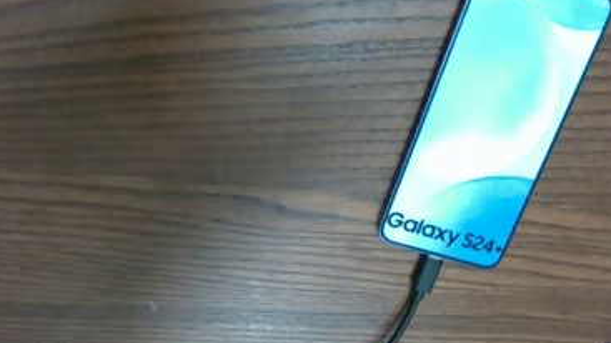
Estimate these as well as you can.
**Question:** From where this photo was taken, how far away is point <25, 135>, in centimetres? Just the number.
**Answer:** 27.5

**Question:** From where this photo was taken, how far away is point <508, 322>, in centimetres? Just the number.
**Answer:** 32.8

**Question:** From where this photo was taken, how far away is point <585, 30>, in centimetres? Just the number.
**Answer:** 27.2

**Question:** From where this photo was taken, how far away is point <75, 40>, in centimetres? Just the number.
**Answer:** 26.4

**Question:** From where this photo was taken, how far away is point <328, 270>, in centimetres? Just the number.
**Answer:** 30.8

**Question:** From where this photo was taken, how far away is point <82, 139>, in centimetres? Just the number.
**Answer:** 27.7

